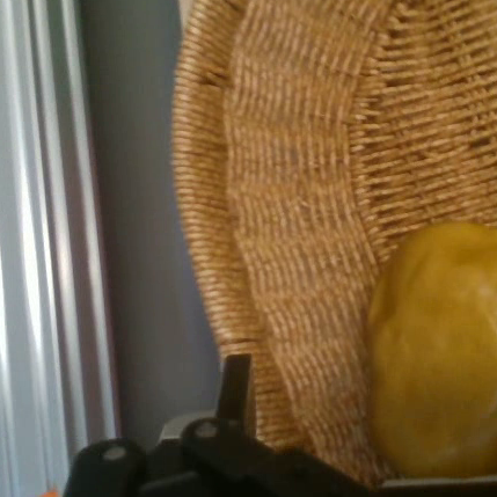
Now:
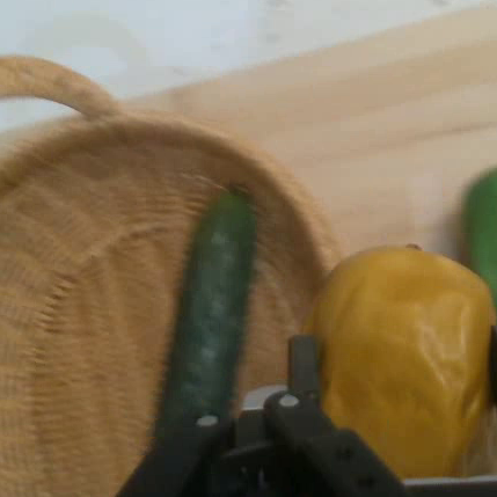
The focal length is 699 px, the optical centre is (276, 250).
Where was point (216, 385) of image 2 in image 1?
out of view
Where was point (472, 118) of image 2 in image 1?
out of view
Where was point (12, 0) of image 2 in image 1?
out of view
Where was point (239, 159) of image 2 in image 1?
out of view
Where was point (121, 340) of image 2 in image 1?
out of view
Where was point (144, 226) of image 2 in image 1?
out of view
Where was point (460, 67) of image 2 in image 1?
out of view
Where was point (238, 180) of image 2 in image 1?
out of view
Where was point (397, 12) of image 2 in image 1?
out of view
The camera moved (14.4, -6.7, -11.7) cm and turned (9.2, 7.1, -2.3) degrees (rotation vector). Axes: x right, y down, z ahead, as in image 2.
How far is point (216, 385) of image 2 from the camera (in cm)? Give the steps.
Same point in image 1: out of view, so can't triangulate
Depth ≈ 34.1 cm
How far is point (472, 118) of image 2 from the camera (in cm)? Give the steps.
Same point in image 1: out of view, so can't triangulate
Depth ≈ 37.4 cm
